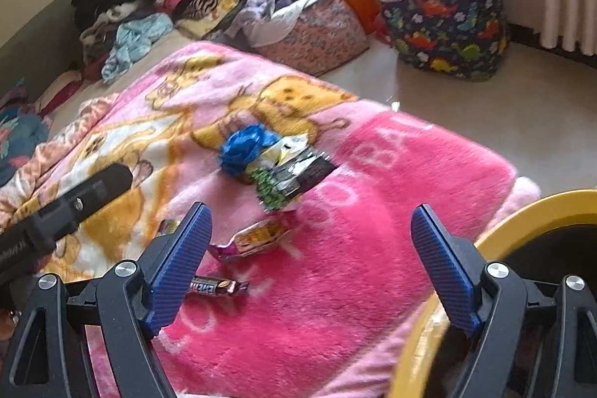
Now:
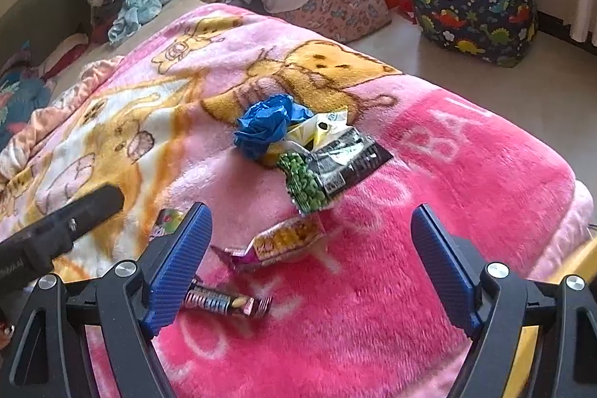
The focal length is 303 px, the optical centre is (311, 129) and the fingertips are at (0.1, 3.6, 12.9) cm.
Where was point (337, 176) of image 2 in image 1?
[292, 183]
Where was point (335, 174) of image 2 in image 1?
[291, 181]
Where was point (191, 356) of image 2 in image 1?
[187, 332]
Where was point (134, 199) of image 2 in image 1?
[138, 215]
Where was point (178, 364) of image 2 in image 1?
[176, 339]
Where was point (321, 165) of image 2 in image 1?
[280, 175]
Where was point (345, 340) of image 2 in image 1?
[306, 310]
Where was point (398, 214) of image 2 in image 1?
[346, 212]
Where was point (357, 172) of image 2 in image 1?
[308, 179]
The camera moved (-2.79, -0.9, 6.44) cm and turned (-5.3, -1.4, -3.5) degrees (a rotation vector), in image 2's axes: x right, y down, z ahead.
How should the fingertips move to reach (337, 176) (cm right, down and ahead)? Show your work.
In image 1: (292, 183)
Lens distortion: small
Corrected for the turn = (292, 183) rotated by (5.3, 1.4, 3.5) degrees = (297, 153)
Shift in x = 297 - 337 = -40 px
Pixels from centre = 297 - 311 = -14 px
Depth = (focal length · move right - pixels from centre · move ahead) / shift = (303 · (-2.79) - (-14) · 6.44) / (-40) = (-845.37 - (-90.16)) / (-40) = -755.21 / (-40) = 18.9 cm
Right of the camera = (x - centre x) · depth / focal length = (337 - 311) · 18.9 / 303 = 1.6 cm
Down from the camera = (y - centre y) · depth / focal length = (176 - 129) · 18.9 / 303 = 2.9 cm
Offset = (right, down, depth) - fingertips = (1.6, 2.9, 18.9) - (0.1, 3.6, 12.9) = (1.5, -0.7, 6.0) cm
Between the fingers? no
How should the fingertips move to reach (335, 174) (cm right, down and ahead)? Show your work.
In image 1: (291, 181)
Lens distortion: small
Corrected for the turn = (291, 181) rotated by (5.3, 1.4, 3.5) degrees = (296, 151)
Shift in x = 296 - 335 = -39 px
Pixels from centre = 296 - 311 = -15 px
Depth = (focal length · move right - pixels from centre · move ahead) / shift = (303 · (-2.79) - (-15) · 6.44) / (-39) = (-845.37 - (-96.6)) / (-39) = -748.77 / (-39) = 19.2 cm
Right of the camera = (x - centre x) · depth / focal length = (335 - 311) · 19.2 / 303 = 1.5 cm
Down from the camera = (y - centre y) · depth / focal length = (174 - 129) · 19.2 / 303 = 2.9 cm
Offset = (right, down, depth) - fingertips = (1.5, 2.9, 19.2) - (0.1, 3.6, 12.9) = (1.4, -0.7, 6.3) cm
Between the fingers? no
